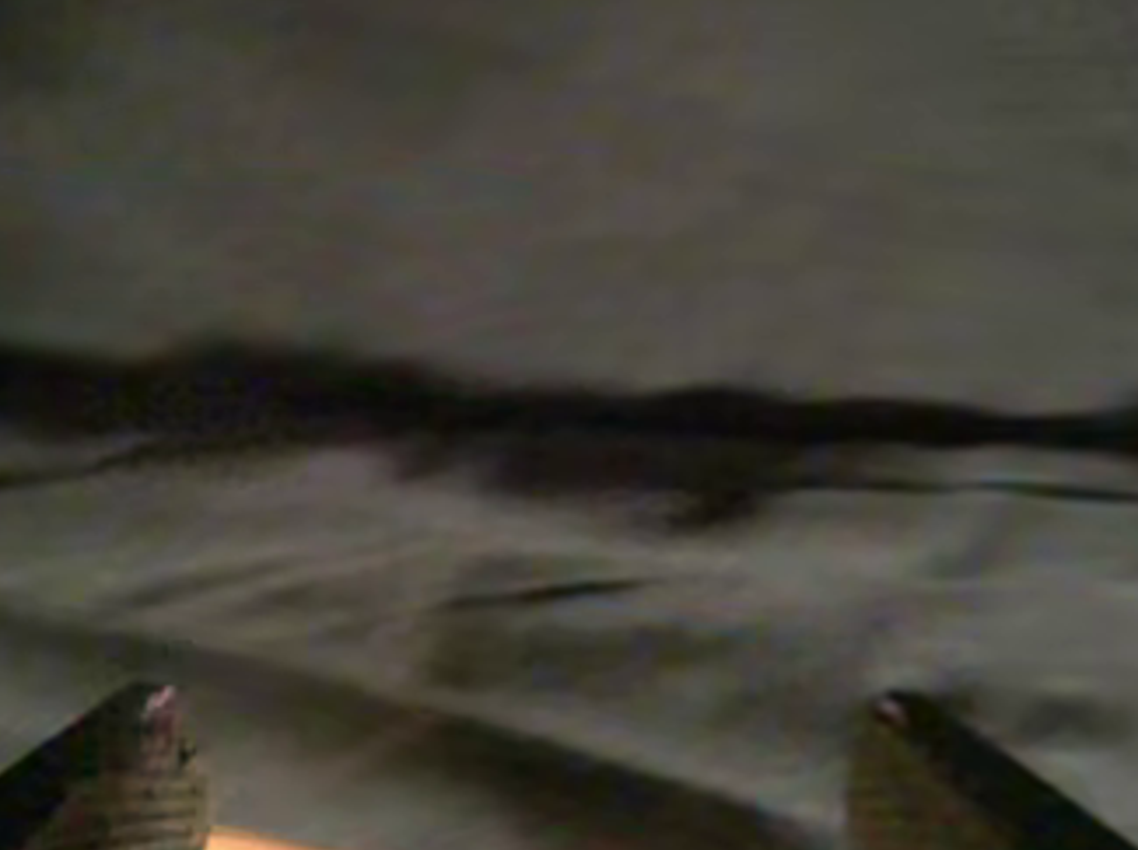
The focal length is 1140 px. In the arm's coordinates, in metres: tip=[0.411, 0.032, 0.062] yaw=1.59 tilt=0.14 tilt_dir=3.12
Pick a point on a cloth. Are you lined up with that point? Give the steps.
Cloth: pixel (551, 236)
Going straight down, the gripper lands at: (521, 430)
Offset right in the picture ≈ 0.004 m
Offset up in the picture ≈ 0.028 m
Picture right, in the arm's axes = (cos(yaw), sin(yaw)) = (cos(1.59), sin(1.59)) = (-0.019, 1.000)
Picture up, in the arm's axes = (-sin(yaw), cos(yaw)) = (-1.000, -0.019)
Move = offset right × picture right + offset up × picture up = 0.004 × (-0.019, 1.000) + 0.028 × (-1.000, -0.019) = (-0.028, 0.003) m
Target = tip + move = (0.411, 0.032) + (-0.028, 0.003) = (0.383, 0.035) m
Distance to move = √((-0.028)² + 0.003²) = 0.028 m
Lined up (within 0.02 m)? 0.028 ≥ 0.02, so no
